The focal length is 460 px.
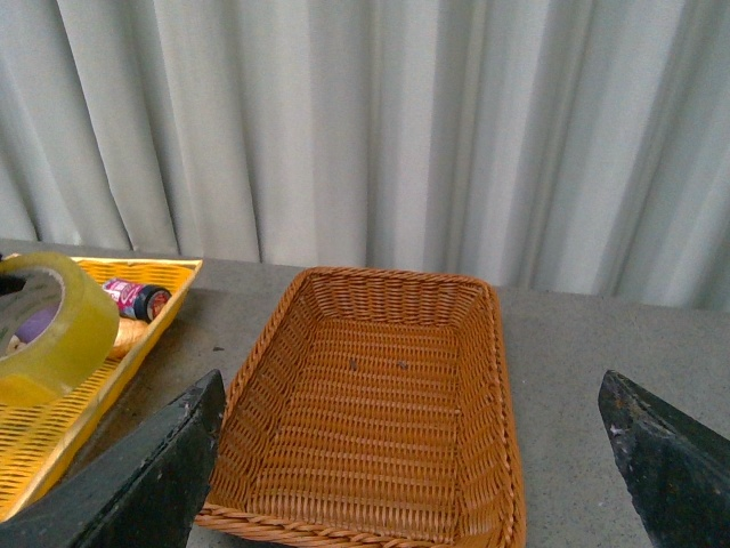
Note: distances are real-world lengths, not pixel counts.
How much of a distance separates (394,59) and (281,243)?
316 mm

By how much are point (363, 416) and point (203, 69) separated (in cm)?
46.4

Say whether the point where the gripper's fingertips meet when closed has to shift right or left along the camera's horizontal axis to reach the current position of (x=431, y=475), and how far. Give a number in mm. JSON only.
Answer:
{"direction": "right", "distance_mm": 48}

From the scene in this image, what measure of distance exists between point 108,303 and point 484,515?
1.110 ft

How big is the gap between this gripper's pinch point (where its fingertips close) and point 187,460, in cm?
4.5

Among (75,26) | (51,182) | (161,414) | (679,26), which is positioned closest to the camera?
(161,414)

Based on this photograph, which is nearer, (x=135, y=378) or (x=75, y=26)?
(x=135, y=378)

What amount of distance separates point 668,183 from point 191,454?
690 millimetres

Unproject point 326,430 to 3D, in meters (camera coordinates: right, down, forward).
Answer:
(-0.036, 0.141, 0.422)

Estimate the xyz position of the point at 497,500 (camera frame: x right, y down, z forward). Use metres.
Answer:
(0.091, 0.153, 0.312)

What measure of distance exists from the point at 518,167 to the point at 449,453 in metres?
0.378

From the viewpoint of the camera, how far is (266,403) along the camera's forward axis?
0.425 meters

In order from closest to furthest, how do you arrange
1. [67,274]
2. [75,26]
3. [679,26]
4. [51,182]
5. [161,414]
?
[161,414] → [67,274] → [679,26] → [75,26] → [51,182]

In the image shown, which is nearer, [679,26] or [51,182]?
[679,26]

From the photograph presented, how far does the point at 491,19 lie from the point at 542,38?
0.072m

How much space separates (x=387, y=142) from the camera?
0.627 meters

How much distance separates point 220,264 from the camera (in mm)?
730

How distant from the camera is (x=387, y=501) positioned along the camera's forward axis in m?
0.360

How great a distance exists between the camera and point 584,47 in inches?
21.44

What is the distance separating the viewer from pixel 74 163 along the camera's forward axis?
0.678 meters

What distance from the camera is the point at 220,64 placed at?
1.881 feet

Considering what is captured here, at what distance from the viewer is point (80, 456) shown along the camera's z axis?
1.358 feet

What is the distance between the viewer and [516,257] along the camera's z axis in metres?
0.669

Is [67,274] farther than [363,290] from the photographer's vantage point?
No

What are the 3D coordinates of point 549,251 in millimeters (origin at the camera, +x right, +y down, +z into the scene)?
(275, -42, 679)

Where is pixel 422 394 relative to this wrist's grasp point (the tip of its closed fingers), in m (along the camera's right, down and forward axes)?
(0.050, 0.094, 0.362)

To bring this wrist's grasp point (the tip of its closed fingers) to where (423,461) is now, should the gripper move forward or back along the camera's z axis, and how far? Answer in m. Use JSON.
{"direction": "forward", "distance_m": 0.293}
